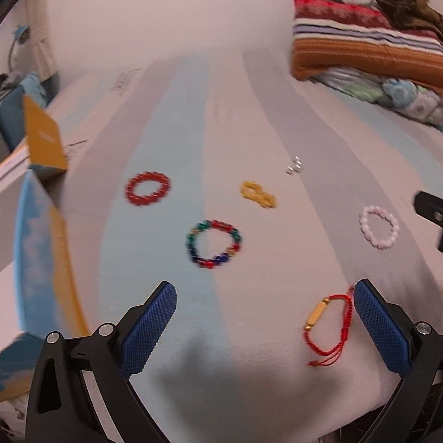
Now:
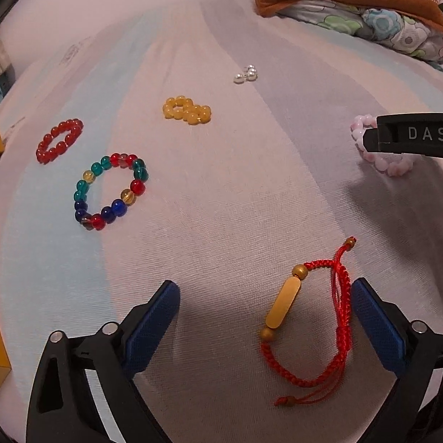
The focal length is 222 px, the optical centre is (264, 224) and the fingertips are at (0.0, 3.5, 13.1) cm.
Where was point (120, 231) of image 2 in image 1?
[227, 272]
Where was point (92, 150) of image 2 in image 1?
[188, 209]
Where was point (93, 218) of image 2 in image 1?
[206, 261]
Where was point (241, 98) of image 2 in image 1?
[293, 188]
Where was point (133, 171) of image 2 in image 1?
[231, 235]
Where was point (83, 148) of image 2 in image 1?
[178, 204]
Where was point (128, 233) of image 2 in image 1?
[232, 273]
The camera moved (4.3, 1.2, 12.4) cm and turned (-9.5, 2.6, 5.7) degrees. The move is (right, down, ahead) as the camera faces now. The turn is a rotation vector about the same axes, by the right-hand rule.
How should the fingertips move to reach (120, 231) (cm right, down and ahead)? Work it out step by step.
In image 1: (227, 272)
Lens distortion: too large to triangulate
Estimated depth ~ 12.1 cm
Right of the camera ~ -9.2 cm
Down from the camera ~ 0.4 cm
From the fingertips = (right, down, depth) - fingertips = (-9.2, 0.4, 12.1) - (0.0, 3.5, 13.1) = (-9.2, -3.1, -1.0) cm
Between the fingers? no
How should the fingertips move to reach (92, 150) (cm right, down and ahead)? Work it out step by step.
In image 1: (188, 209)
Lens distortion: too large to triangulate
Estimated depth ~ 15.3 cm
Right of the camera ~ -16.1 cm
Down from the camera ~ -6.9 cm
From the fingertips = (right, down, depth) - fingertips = (-16.1, -6.9, 15.3) - (0.0, 3.5, 13.1) = (-16.1, -10.4, 2.2) cm
Between the fingers? no
